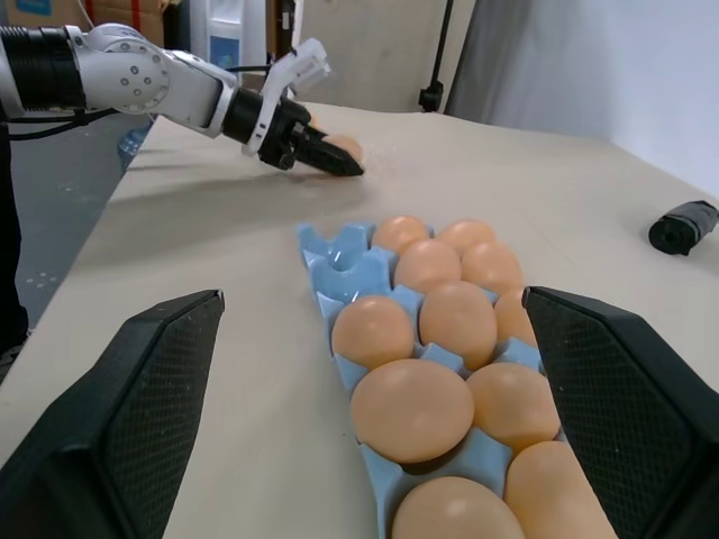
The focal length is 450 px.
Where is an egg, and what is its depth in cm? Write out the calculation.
Pixel: (412, 410)
Endpoints: (351, 411), (473, 411)
Span in the image = 473 - 351 = 122 px
Physical span ~ 5.3 cm
Distance = focal length * physical span / span in the image = 450 * 5.3 / 122 = 19.5 cm
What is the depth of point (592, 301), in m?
0.086
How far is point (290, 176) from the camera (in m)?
0.501
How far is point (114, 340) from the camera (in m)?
0.071
